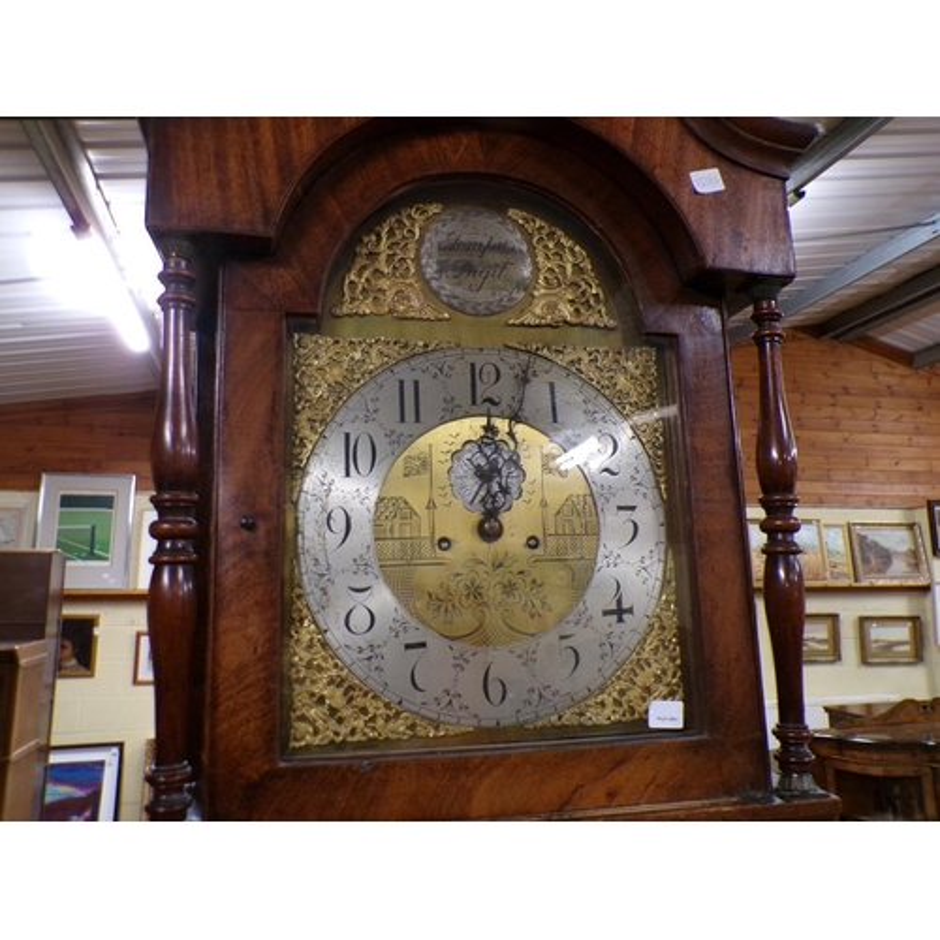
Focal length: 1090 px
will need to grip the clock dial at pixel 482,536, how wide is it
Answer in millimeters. I'd put it at 296 mm.
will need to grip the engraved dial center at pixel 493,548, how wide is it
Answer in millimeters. I'd put it at 178 mm.
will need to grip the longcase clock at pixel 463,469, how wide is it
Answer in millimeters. I'd put it at 503 mm.
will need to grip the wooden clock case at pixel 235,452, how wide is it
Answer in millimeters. I'd put it at 497 mm.
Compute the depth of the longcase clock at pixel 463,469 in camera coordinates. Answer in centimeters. That's 89 cm.
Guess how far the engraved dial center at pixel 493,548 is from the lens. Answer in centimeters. Around 88 cm.
